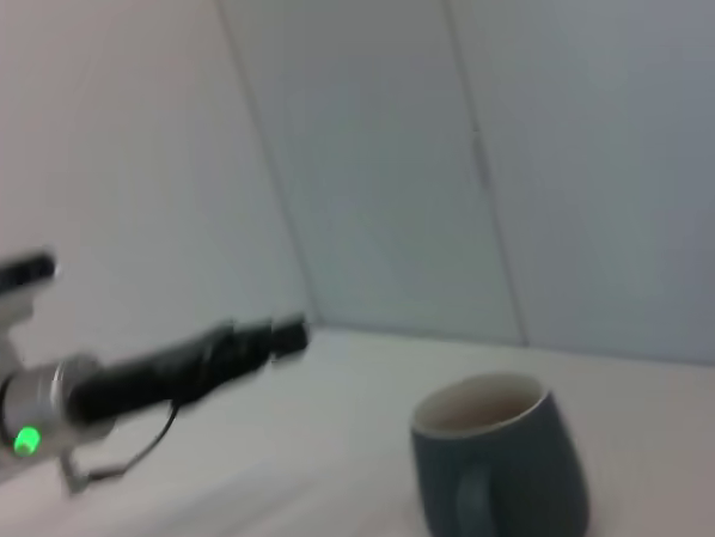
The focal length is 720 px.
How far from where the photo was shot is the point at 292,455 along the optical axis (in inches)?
24.66

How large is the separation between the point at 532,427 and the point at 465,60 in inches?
15.08

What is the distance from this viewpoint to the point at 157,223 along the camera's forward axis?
3.011 ft

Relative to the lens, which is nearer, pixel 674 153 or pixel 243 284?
pixel 674 153

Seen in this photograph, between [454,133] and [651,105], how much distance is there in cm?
20.4

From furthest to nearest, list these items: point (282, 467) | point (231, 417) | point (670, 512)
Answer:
point (231, 417) → point (282, 467) → point (670, 512)

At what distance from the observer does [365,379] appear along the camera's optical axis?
75.6cm

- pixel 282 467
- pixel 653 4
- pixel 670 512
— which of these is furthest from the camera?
pixel 282 467

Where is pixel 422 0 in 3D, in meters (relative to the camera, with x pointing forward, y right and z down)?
(0.661, 0.059, -0.243)

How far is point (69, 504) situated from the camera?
26.31 inches

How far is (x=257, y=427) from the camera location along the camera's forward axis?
2.339 ft

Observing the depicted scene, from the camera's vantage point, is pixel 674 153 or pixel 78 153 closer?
pixel 674 153

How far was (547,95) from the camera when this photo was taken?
1.933 feet

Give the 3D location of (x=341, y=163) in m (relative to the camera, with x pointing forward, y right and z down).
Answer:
(0.859, -0.019, -0.125)

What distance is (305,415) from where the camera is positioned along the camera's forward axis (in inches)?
27.82

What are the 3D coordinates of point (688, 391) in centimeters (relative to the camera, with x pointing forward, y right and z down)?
(53.0, 23.9, 8.9)

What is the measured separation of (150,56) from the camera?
906 mm

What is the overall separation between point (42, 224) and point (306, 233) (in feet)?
1.072

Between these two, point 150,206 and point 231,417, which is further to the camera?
point 150,206

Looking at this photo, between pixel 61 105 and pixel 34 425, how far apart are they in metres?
0.516

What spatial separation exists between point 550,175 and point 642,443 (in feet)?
0.779

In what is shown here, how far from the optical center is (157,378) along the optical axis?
1.419 feet

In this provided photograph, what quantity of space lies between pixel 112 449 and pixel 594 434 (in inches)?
20.14
